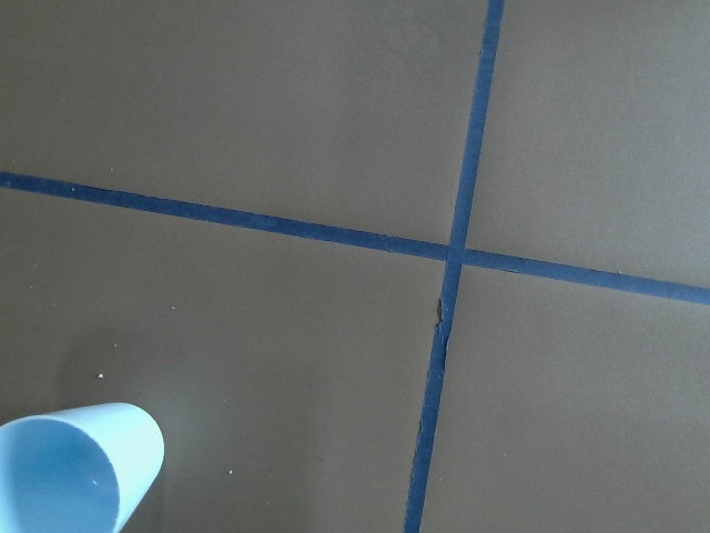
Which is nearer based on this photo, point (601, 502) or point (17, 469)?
point (17, 469)

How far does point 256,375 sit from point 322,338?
46 millimetres

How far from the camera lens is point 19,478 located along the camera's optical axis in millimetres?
266

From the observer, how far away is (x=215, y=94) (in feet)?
1.065

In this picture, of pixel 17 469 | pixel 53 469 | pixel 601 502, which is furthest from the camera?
pixel 601 502

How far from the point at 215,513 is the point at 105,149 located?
0.236 metres

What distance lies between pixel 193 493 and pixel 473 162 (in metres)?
0.268

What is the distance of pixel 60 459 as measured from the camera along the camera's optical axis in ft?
0.976

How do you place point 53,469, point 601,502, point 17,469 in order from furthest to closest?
point 601,502, point 53,469, point 17,469

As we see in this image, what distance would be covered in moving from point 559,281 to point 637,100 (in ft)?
0.415

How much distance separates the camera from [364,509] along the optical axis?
0.314 m

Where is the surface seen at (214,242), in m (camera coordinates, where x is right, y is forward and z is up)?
(-0.089, 0.320, 0.014)

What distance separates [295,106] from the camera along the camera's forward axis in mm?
325

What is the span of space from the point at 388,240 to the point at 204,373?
0.141 meters

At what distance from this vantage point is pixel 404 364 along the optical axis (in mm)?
318

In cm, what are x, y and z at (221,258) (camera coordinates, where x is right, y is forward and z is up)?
(-8.4, 32.0, 0.4)

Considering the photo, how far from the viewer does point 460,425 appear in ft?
1.038

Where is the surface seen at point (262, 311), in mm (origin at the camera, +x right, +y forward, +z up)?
(-58, 319, -29)

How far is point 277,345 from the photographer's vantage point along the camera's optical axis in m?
0.318

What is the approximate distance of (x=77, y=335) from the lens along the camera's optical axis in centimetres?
31.7

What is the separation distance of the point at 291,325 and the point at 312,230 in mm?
61
